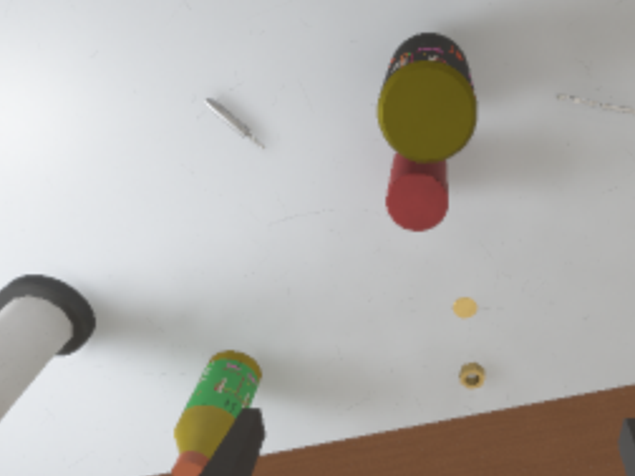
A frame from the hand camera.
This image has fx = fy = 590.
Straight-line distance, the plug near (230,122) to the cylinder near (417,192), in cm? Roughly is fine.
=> 18
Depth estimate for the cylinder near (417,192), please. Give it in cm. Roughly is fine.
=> 45
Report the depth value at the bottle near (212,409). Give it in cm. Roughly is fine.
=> 58
